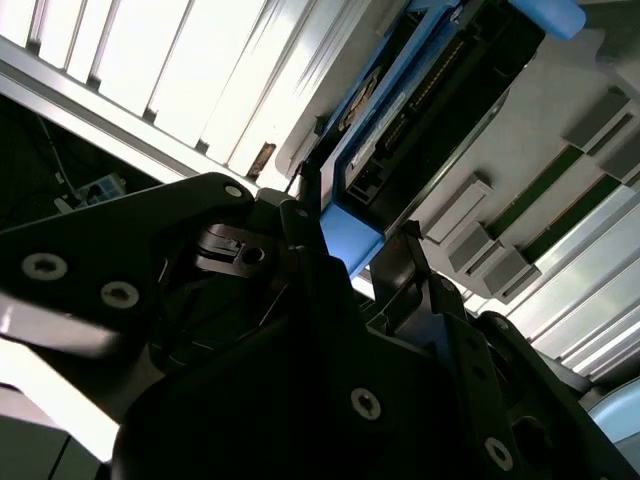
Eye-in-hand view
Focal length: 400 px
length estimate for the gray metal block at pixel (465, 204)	5.3 cm
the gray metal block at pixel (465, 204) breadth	2.3 cm
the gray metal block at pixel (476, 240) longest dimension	3.4 cm
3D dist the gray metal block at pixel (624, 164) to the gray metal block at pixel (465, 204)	9.7 cm
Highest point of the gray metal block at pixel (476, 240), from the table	3.0 cm
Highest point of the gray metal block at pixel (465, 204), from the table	1.8 cm
